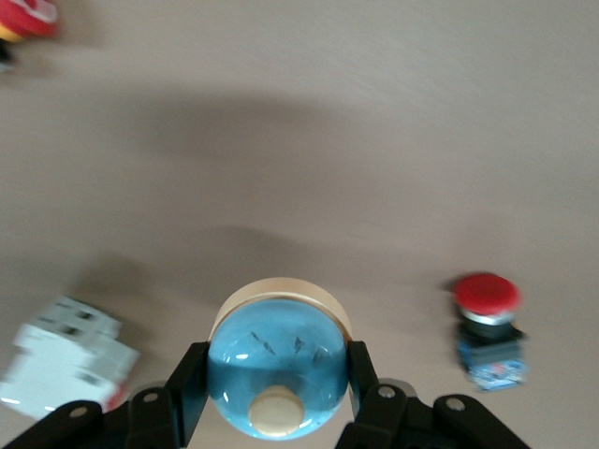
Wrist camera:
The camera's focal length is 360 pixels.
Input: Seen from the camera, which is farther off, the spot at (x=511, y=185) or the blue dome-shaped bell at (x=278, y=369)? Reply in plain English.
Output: Between the spot at (x=511, y=185) and the blue dome-shaped bell at (x=278, y=369), the one lying at greater depth is the spot at (x=511, y=185).
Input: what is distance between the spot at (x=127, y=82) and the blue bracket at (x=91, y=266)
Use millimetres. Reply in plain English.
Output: This image doesn't seem to have a blue bracket in it.
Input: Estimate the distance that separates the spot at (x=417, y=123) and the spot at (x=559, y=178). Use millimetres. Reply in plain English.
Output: The vector from the spot at (x=417, y=123) to the spot at (x=559, y=178) has a length of 98 mm.
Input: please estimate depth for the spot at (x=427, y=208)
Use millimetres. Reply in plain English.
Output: The picture puts the spot at (x=427, y=208) at a depth of 233 mm.
